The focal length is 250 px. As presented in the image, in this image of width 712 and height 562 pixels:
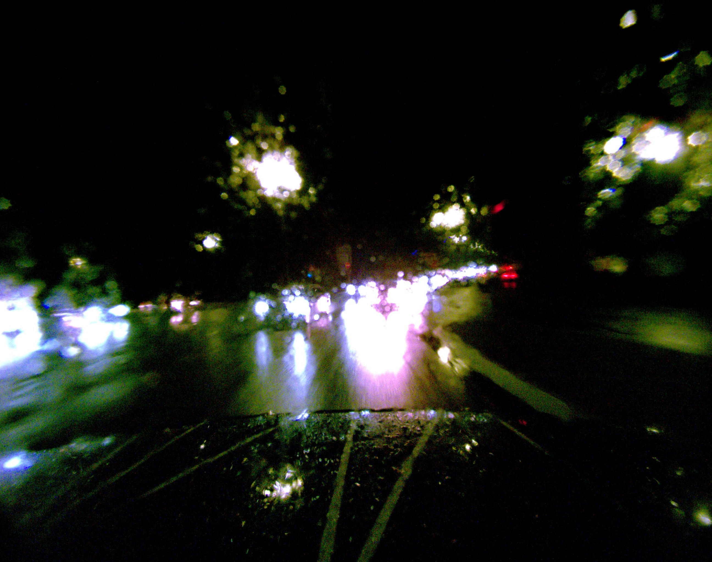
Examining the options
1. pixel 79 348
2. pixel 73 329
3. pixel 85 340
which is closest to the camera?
pixel 79 348

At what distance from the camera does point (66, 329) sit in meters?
13.7

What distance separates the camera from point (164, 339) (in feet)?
27.2

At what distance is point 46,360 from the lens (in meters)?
6.26

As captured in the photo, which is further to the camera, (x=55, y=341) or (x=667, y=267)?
(x=667, y=267)

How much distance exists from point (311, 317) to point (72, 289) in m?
70.1

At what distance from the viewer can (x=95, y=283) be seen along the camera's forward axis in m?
55.2

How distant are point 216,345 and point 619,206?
3417 cm

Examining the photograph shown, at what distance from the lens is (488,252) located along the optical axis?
683cm

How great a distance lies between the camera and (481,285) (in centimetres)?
700

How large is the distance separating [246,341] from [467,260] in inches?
1378

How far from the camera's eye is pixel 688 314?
817 centimetres

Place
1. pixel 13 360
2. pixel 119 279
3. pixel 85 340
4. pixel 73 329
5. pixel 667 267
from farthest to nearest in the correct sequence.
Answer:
pixel 119 279 → pixel 667 267 → pixel 73 329 → pixel 85 340 → pixel 13 360

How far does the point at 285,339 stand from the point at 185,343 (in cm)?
296

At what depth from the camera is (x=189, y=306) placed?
1894 centimetres

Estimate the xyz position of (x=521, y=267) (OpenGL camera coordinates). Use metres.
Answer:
(41.10, 4.07, -62.52)

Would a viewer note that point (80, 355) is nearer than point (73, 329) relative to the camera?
Yes

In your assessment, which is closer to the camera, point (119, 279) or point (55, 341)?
point (55, 341)

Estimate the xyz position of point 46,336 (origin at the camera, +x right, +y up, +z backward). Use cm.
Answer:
(-1351, -231, -1087)

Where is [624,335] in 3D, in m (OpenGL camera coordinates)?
(6.51, -1.25, -6.09)

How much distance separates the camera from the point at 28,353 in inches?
289

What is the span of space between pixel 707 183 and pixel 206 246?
54.1 meters

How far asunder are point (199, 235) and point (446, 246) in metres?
54.5
